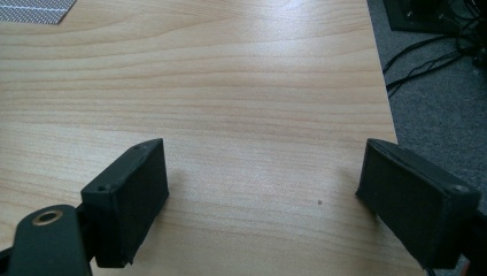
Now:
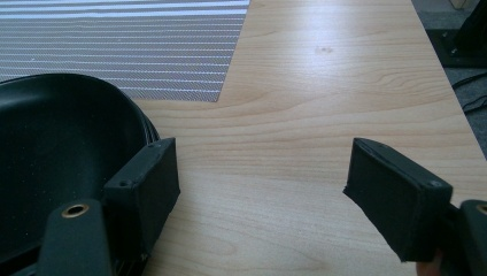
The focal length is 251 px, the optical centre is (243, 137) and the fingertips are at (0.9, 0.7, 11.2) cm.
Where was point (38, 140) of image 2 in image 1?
out of view
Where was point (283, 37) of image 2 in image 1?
out of view
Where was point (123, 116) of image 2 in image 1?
out of view
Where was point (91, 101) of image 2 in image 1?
out of view
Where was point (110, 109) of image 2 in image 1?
out of view
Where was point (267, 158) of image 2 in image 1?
[105, 101]
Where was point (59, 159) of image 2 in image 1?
out of view
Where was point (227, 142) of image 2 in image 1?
[57, 78]
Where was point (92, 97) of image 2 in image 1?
out of view
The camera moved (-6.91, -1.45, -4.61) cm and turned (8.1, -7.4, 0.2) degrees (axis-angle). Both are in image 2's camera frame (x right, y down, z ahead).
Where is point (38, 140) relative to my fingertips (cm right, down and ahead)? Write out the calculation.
Same point in image 1: out of view, so can't triangulate
Estimated depth: about 19.6 cm
Right of the camera: about -16.2 cm
Down from the camera: about 0.2 cm
Offset = (right, down, depth) - fingertips = (-16.2, 0.2, 19.6) - (0.9, 0.7, 11.2) = (-17.1, -0.5, 8.4) cm
Between the fingers? no
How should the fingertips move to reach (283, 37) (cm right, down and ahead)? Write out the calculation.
Same point in image 1: out of view, so can't triangulate
Estimated depth: about 26.8 cm
Right of the camera = (x - centre x) * depth / focal length = (283 - 243) * 26.8 / 251 = 4.3 cm
Down from the camera = (y - centre y) * depth / focal length = (37 - 137) * 26.8 / 251 = -10.7 cm
Offset = (right, down, depth) - fingertips = (4.3, -10.7, 26.8) - (0.9, 0.7, 11.2) = (3.4, -11.4, 15.6) cm
Between the fingers? no
